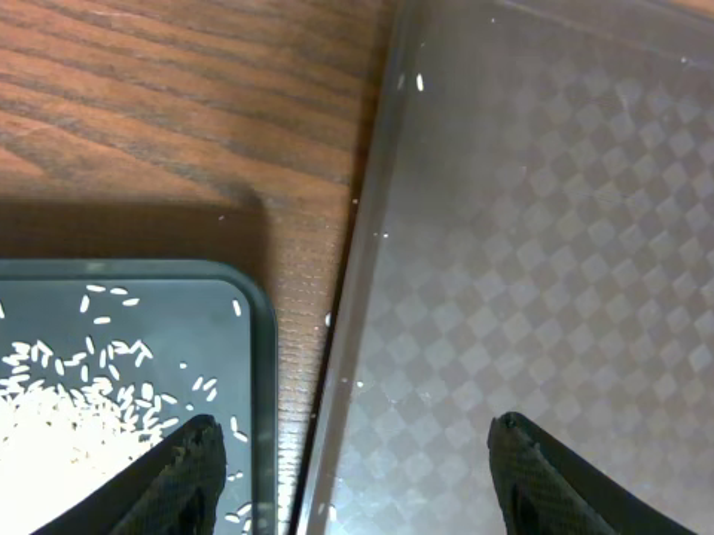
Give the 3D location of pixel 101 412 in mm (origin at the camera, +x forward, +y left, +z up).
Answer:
(195, 104, -59)

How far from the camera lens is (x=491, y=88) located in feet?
0.733

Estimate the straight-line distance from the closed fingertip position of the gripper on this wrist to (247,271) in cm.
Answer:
12.5

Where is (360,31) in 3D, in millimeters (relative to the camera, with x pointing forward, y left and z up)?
(213, -2, 104)

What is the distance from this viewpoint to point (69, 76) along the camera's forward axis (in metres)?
0.190

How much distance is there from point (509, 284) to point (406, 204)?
0.205ft

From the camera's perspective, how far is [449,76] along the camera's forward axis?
21.9 centimetres

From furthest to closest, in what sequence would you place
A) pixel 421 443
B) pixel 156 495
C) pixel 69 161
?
pixel 421 443 → pixel 69 161 → pixel 156 495

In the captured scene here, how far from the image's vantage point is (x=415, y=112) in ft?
0.712

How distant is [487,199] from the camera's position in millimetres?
225

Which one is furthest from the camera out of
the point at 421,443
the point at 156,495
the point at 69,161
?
the point at 421,443

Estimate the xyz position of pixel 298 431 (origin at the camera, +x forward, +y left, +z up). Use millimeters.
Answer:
(215, 26, -73)

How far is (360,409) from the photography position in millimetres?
216

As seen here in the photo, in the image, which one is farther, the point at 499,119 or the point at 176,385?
the point at 499,119

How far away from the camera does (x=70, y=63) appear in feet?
0.625

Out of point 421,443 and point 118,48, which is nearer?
point 118,48

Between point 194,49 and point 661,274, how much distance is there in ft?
0.806

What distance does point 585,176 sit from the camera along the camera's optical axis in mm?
234

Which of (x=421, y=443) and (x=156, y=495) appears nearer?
(x=156, y=495)

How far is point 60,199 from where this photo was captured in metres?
0.192

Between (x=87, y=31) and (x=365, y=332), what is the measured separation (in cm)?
16.8

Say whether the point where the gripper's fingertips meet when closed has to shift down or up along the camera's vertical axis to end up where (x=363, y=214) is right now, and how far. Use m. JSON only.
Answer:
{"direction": "up", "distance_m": 0.057}

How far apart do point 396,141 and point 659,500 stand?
0.228m

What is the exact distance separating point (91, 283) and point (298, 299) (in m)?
0.084

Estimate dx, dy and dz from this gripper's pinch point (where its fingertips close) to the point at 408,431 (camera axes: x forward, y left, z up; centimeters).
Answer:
(12.6, -2.5, -4.1)

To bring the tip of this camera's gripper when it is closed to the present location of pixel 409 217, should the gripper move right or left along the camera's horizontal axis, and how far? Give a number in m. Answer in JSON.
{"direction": "right", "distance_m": 0.025}

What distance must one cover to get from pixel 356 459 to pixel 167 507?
15.3 centimetres
